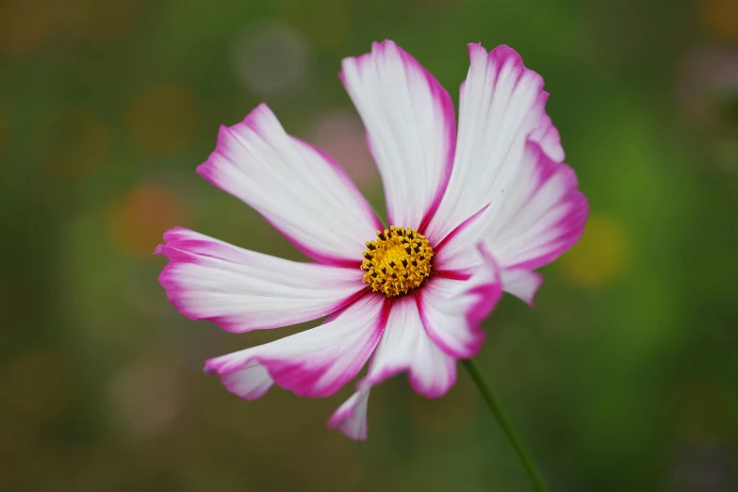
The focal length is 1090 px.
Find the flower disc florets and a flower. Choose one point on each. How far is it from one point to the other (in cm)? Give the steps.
Flower disc florets: pixel (397, 261), depth ~ 18.4 cm
Flower: pixel (367, 263), depth ~ 19.0 cm
Offset across the image ~ 0.5 cm
Depth offset = 19.0 - 18.4 = 0.6 cm
Distance = sqrt(offset across the image**2 + depth offset**2) = sqrt(0.5**2 + 0.6**2) = 0.8 cm
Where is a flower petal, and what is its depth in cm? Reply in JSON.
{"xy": [249, 284], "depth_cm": 18.1}
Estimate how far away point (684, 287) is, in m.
0.277
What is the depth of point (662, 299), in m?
0.276
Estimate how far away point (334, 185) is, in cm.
19.5
